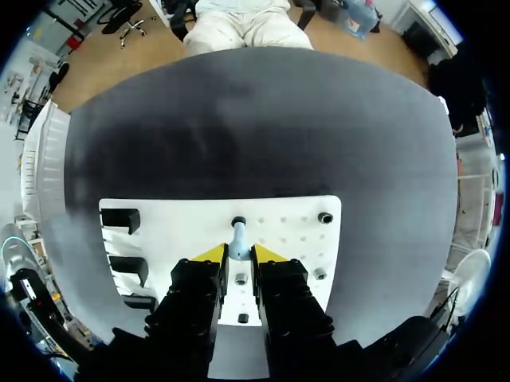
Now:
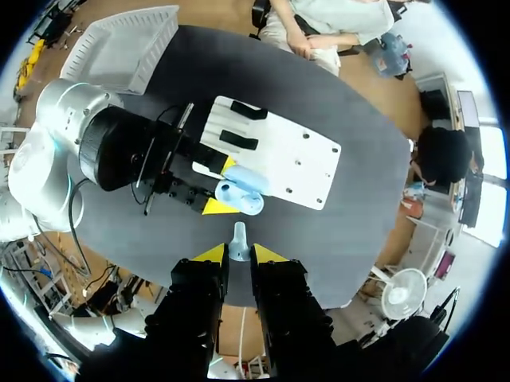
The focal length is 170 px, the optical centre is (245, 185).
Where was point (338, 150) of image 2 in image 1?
[333, 210]
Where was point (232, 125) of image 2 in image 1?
[124, 240]
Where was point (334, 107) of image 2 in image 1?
[293, 111]
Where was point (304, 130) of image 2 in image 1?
[231, 206]
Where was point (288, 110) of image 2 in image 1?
[188, 176]
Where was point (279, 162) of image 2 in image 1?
hidden
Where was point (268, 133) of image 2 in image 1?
[168, 240]
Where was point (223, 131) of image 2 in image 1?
[110, 260]
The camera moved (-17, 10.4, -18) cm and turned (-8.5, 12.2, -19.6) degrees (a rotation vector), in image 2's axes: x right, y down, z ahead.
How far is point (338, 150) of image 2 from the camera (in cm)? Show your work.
In image 1: (333, 210)
Lens distortion: too large to triangulate
Depth ≈ 34.3 cm
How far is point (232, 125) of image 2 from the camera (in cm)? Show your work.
In image 1: (124, 240)
Lens distortion: too large to triangulate
Depth ≈ 31.1 cm
